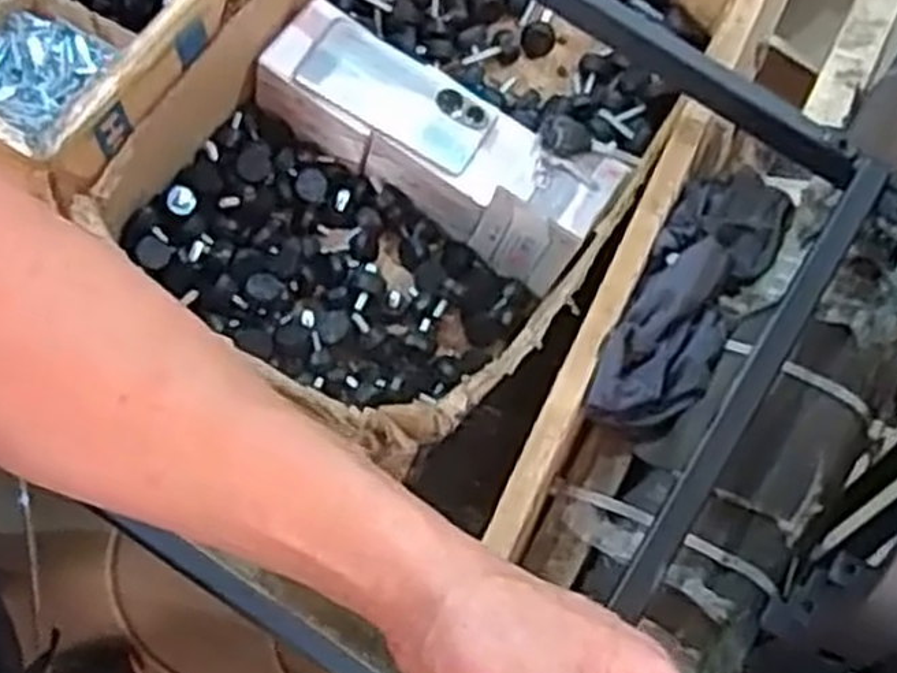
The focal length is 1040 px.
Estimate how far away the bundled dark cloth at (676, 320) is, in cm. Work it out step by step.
Edge pixels: (756, 172), (626, 434)
Physical size ~ 20.6 cm
Apparent size = sqrt((756 - 626)**2 + (434 - 172)**2) = 292 px
Distance = focal length * physical size / apparent size = 1040 * 20.6 / 292 = 73.4 cm
